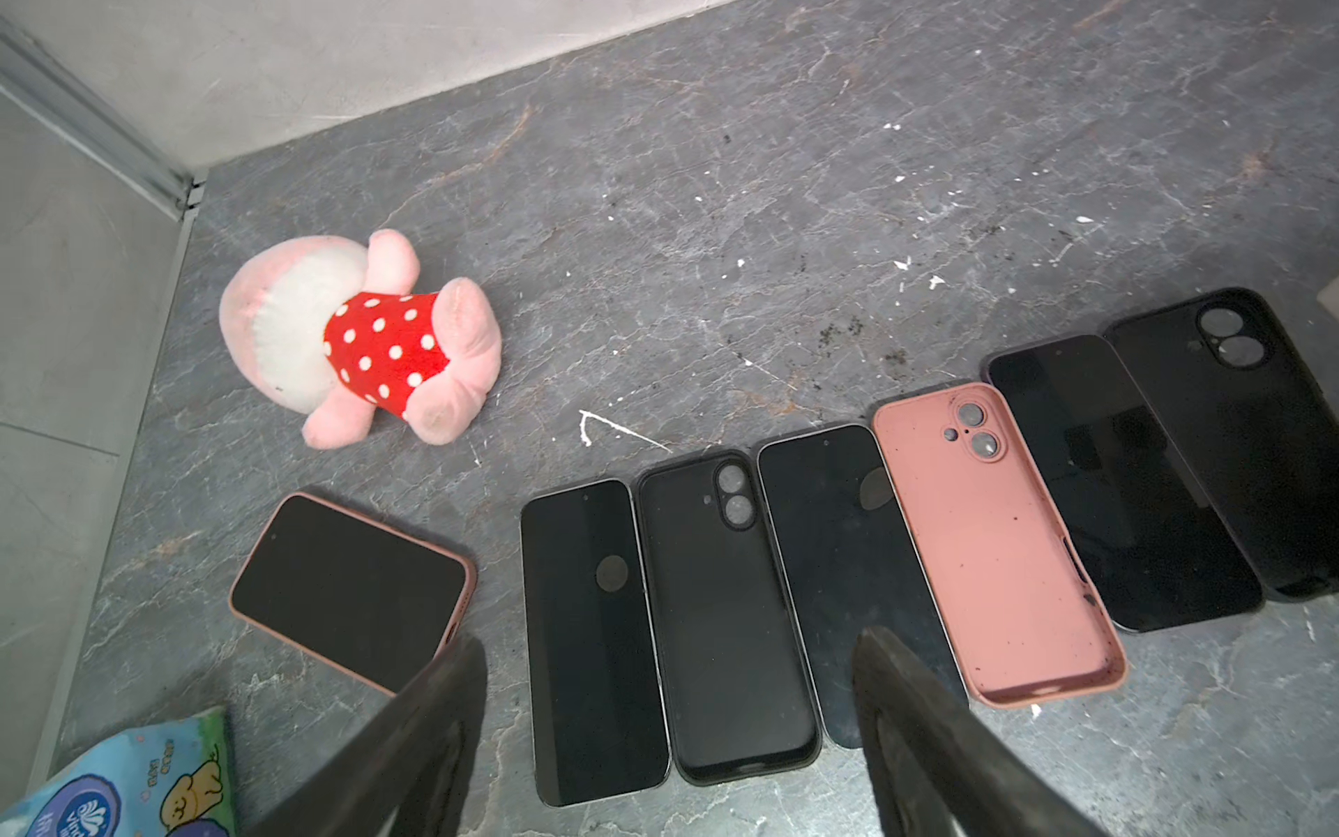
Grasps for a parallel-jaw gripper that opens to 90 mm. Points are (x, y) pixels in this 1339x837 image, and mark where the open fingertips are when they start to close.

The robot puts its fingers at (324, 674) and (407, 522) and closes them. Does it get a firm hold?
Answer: Yes

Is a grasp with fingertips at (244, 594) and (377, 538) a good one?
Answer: No

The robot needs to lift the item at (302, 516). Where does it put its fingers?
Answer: [[311, 669], [393, 513]]

